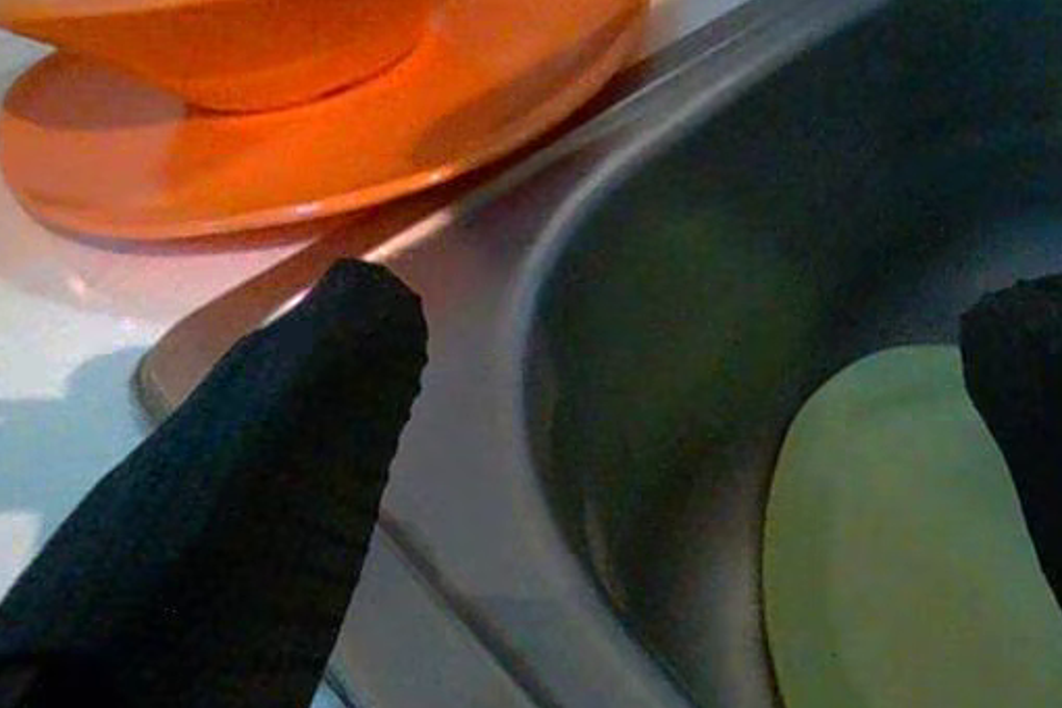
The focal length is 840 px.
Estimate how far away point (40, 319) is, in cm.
22.6
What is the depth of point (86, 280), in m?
0.237
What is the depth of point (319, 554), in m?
0.071
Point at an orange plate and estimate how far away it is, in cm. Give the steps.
Position in the image: (100, 155)
Edges: (11, 187), (646, 7)
Apparent span = sqrt((646 - 11)^2 + (187 - 7)^2) = 660 px
Real span ≈ 20.8 cm
Depth = focal length * real span / apparent span = 840 * 20.8 / 660 = 26.5 cm
